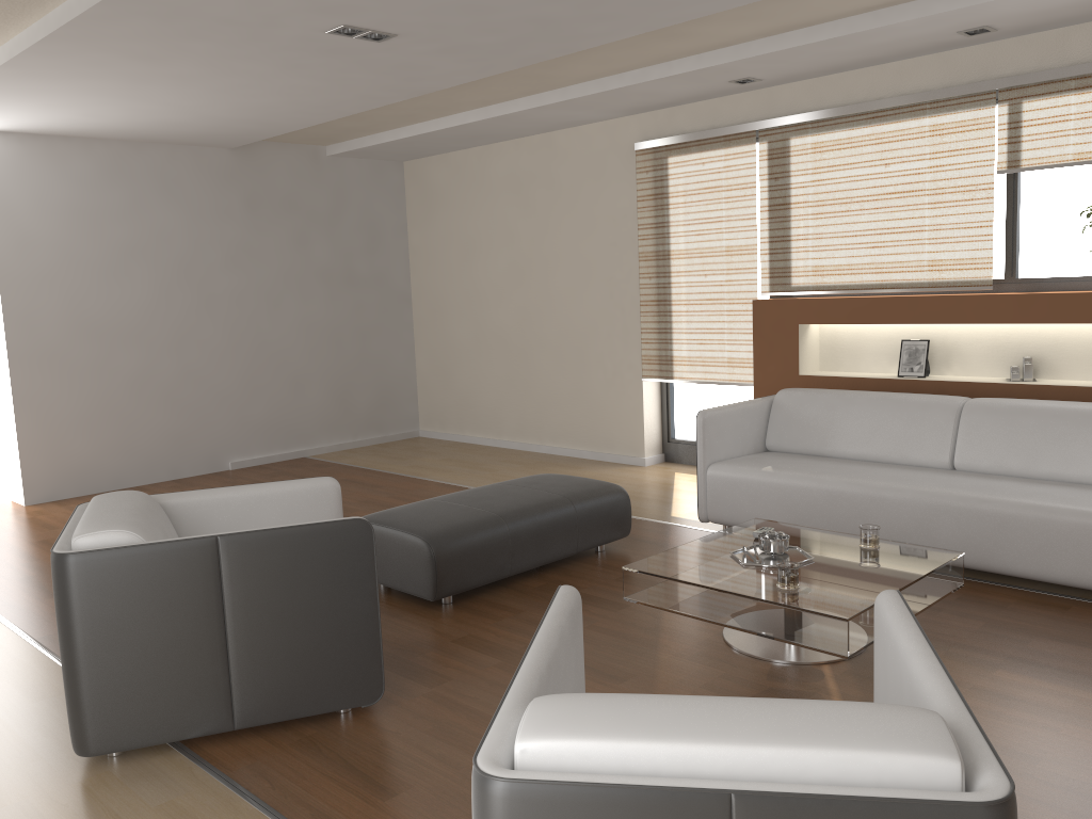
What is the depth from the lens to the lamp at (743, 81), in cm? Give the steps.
Opposite edges: (731, 82), (758, 78)
Real span parallel to the image plane ≈ 16.2 cm
Span in pixels = sqrt((758 - 731)^2 + (82 - 78)^2) = 27 px
Focal length ≈ 950 px
Distance from the camera = focal length * real span / span in pixels = 950 * 16.2 / 27 = 570.0 cm
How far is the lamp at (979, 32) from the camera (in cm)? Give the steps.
Opposite edges: (960, 34), (993, 28)
Real span parallel to the image plane ≈ 16.8 cm
Span in pixels = sqrt((993 - 960)^2 + (34 - 28)^2) = 34 px
Distance from the camera = focal length * real span / span in pixels = 950 * 16.8 / 34 = 469.4 cm
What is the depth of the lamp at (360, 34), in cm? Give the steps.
Opposite edges: (331, 28), (390, 39)
Real span parallel to the image plane ≈ 27.0 cm
Span in pixels = sqrt((390 - 331)^2 + (39 - 28)^2) = 60 px
Distance from the camera = focal length * real span / span in pixels = 950 * 27.0 / 60 = 427.5 cm
